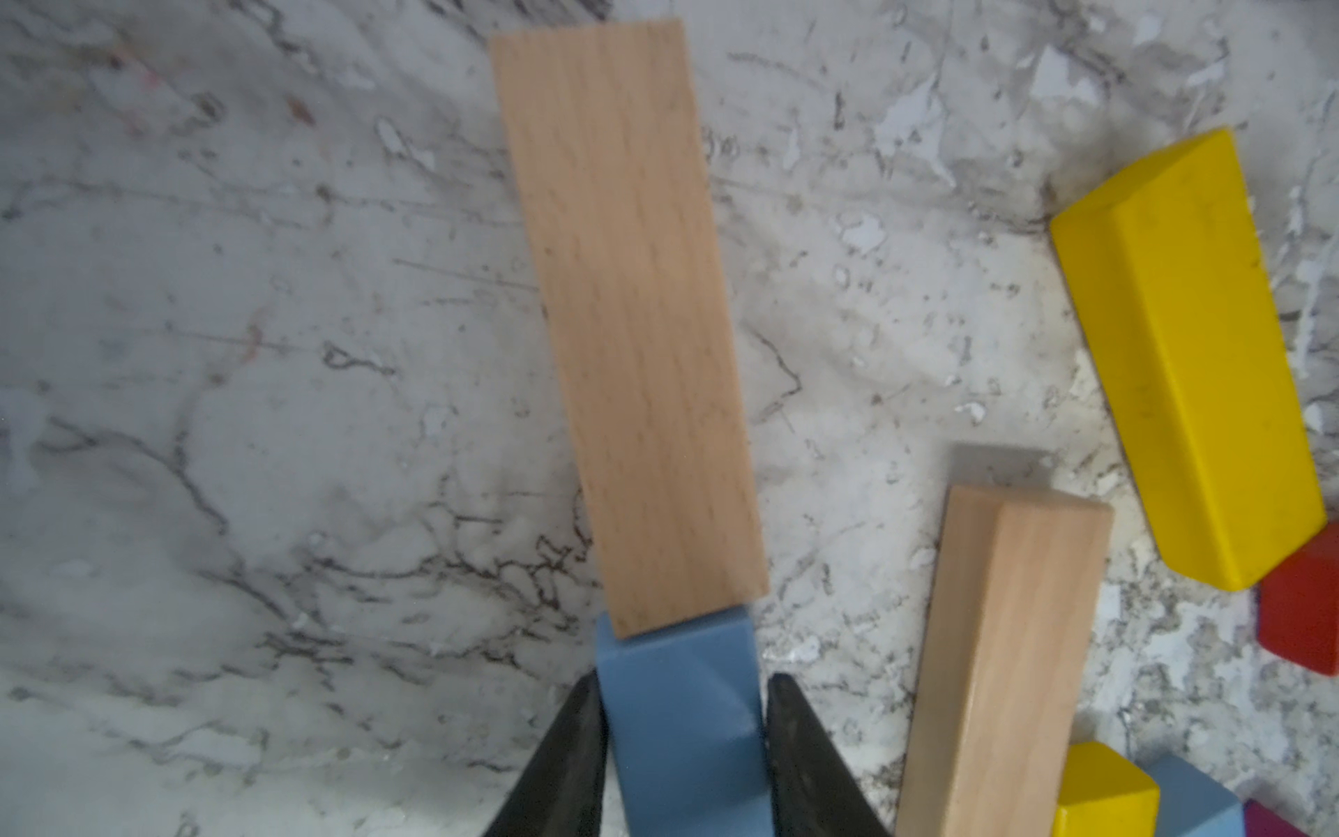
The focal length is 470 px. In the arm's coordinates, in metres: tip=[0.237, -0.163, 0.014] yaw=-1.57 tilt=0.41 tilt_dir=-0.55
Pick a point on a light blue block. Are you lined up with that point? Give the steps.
Light blue block: at (674, 761)
Going straight down, the gripper lands at: (676, 692)
Error right in the picture ≈ -0.003 m
Error up in the picture ≈ -0.004 m
Picture right, in the arm's axes = (cos(yaw), sin(yaw)) = (cos(-1.57), sin(-1.57)) = (0.001, -1.000)
Picture up, in the arm's axes = (-sin(yaw), cos(yaw)) = (1.000, 0.001)
Move = error right × picture right + error up × picture up = -0.003 × (0.001, -1.000) + (-0.004) × (1.000, 0.001) = (-0.004, 0.003) m
Target = tip + move = (0.237, -0.163) + (-0.004, 0.003) = (0.233, -0.160) m
Length of the move = √((-0.004)² + 0.003²) = 0.005 m
Lined up (within 0.02 m)? 0.005 < 0.02, so yes
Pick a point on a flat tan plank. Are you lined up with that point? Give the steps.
Flat tan plank: at (630, 326)
Going straight down, the gripper lands at: (676, 692)
Error right in the picture ≈ -0.009 m
Error up in the picture ≈ 0.067 m
Picture right, in the arm's axes = (cos(yaw), sin(yaw)) = (cos(-1.57), sin(-1.57)) = (0.001, -1.000)
Picture up, in the arm's axes = (-sin(yaw), cos(yaw)) = (1.000, 0.001)
Move = error right × picture right + error up × picture up = -0.009 × (0.001, -1.000) + 0.067 × (1.000, 0.001) = (0.067, 0.009) m
Target = tip + move = (0.237, -0.163) + (0.067, 0.009) = (0.304, -0.154) m
Length of the move = √(0.067² + 0.009²) = 0.068 m
Lined up (within 0.02 m)? 0.068 ≥ 0.02, so no
